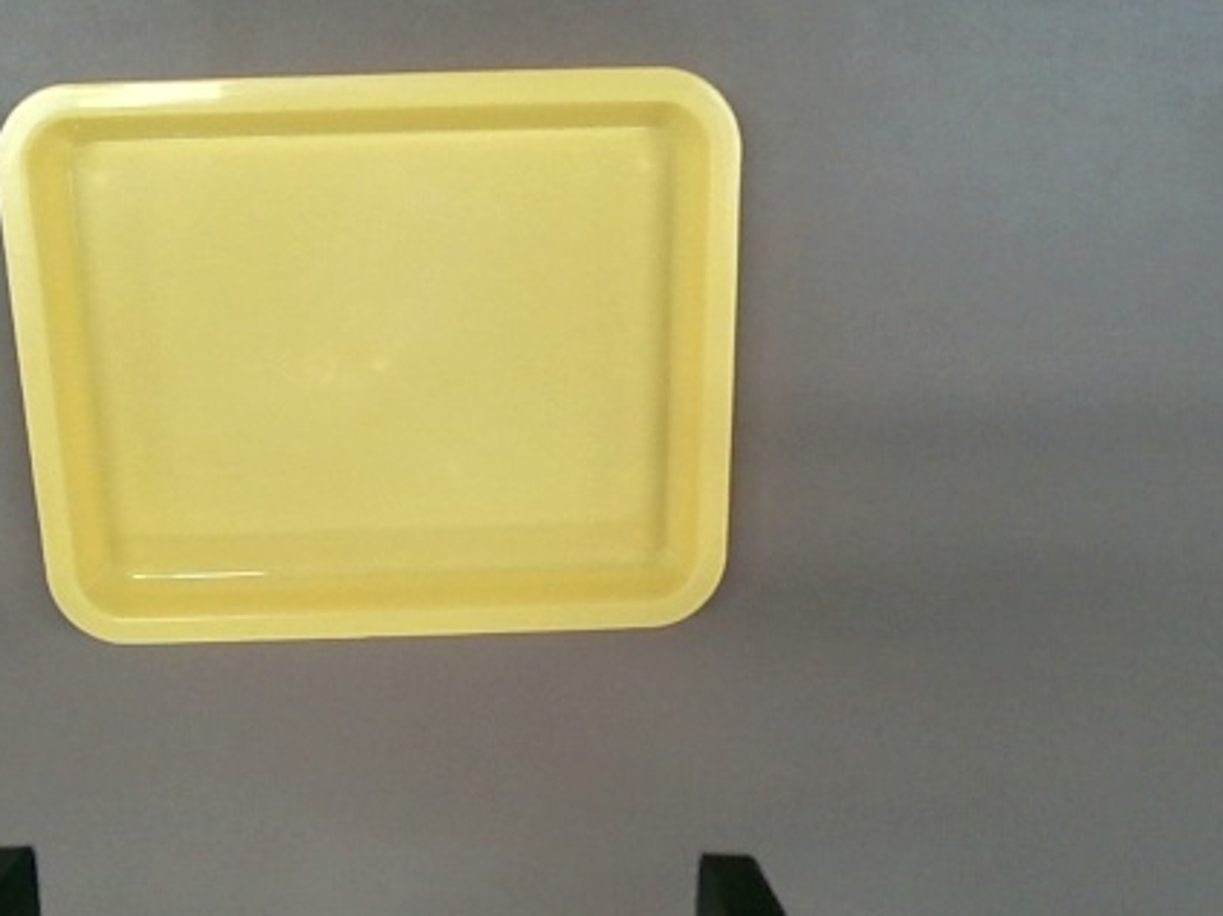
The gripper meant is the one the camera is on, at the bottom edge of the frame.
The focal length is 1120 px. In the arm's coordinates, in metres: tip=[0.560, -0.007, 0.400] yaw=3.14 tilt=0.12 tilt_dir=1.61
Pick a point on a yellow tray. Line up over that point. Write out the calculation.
Yellow tray: pixel (374, 342)
Going straight down, the gripper lands at: (421, 411)
Gap right in the picture ≈ -0.022 m
Gap up in the picture ≈ 0.034 m
Picture right, in the arm's axes = (cos(yaw), sin(yaw)) = (cos(3.14), sin(3.14)) = (-1.000, 0.002)
Picture up, in the arm's axes = (-sin(yaw), cos(yaw)) = (-0.002, -1.000)
Move = gap right × picture right + gap up × picture up = -0.022 × (-1.000, 0.002) + 0.034 × (-0.002, -1.000) = (0.022, -0.034) m
New position = tip + move = (0.560, -0.007) + (0.022, -0.034) = (0.582, -0.041) m
Distance to move = √(0.022² + (-0.034)²) = 0.040 m
Lined up before the move (within 0.02 m)? 0.040 ≥ 0.02, so no
